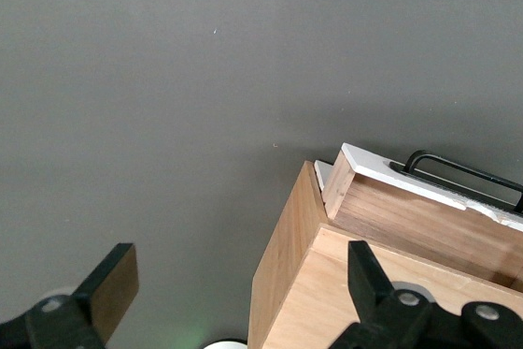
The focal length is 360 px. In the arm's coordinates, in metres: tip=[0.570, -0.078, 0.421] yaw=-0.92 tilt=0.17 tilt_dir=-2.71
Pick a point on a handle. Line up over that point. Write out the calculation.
Handle: at (521, 208)
Where the gripper would land: (269, 100)
Offset right in the image ≈ 0.320 m
Offset up in the image ≈ -0.115 m
Image right, in the arm's axes = (cos(yaw), sin(yaw)) = (cos(-0.92), sin(-0.92)) = (0.606, -0.796)
Image up, in the arm's axes = (-sin(yaw), cos(yaw)) = (0.796, 0.606)
Move = offset right × image right + offset up × image up = 0.320 × (0.606, -0.796) + (-0.115) × (0.796, 0.606) = (0.102, -0.324) m
Target = tip + move = (0.570, -0.078) + (0.102, -0.324) = (0.672, -0.402) m
Distance to move = √(0.102² + (-0.324)²) = 0.340 m
Lined up to begin with (within 0.02 m)? 0.340 ≥ 0.02, so no
